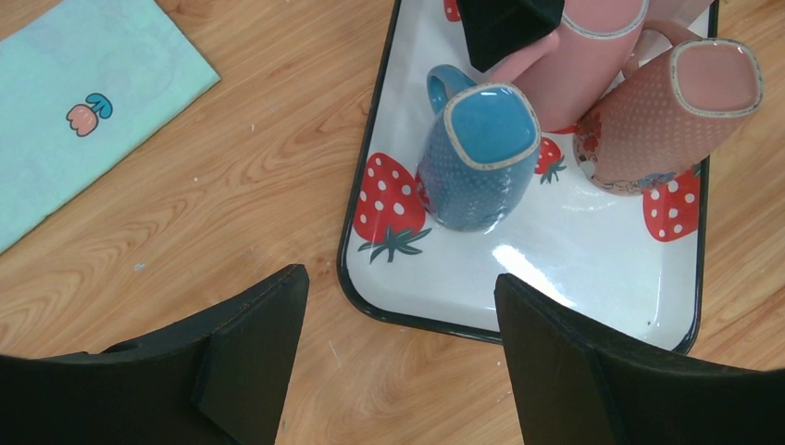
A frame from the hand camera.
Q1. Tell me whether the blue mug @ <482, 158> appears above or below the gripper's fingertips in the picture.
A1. above

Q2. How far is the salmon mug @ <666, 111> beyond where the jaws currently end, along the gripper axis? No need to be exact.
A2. 117 mm

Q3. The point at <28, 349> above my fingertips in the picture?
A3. no

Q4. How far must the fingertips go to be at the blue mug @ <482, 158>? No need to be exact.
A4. 92 mm

